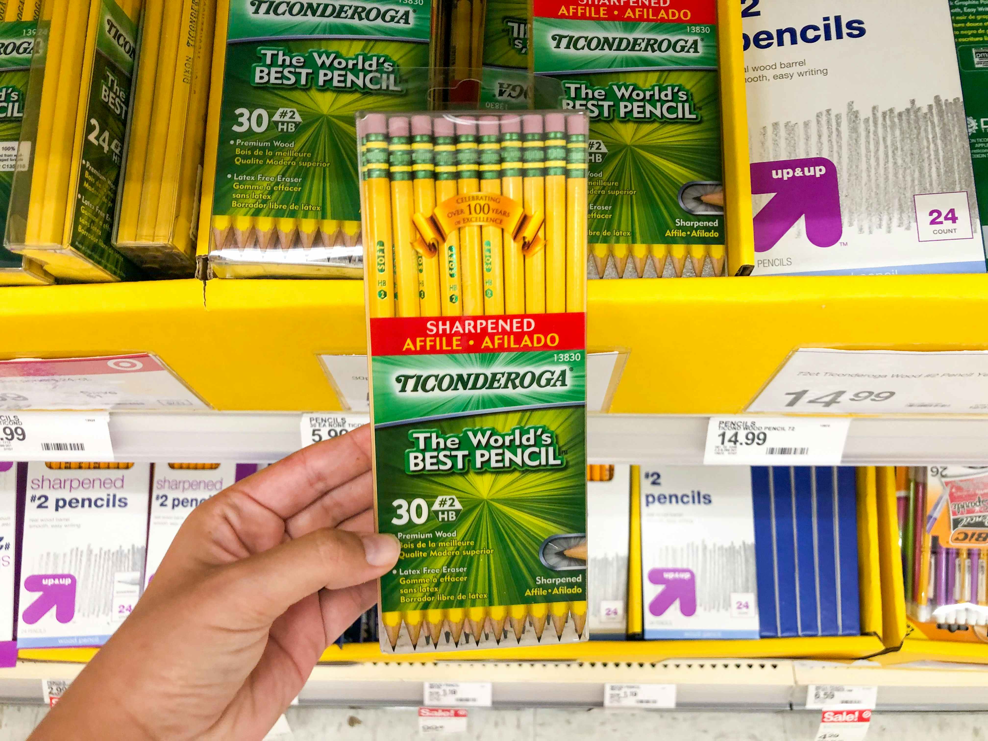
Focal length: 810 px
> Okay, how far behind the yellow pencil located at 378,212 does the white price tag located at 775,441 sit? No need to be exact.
around 10 centimetres
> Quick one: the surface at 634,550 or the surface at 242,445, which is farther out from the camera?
the surface at 634,550
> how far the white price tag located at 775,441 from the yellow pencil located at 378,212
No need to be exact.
around 22 centimetres
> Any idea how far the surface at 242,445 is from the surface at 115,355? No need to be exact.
around 9 centimetres
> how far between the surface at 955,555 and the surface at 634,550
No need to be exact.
around 20 centimetres
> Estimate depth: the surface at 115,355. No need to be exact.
around 34 centimetres
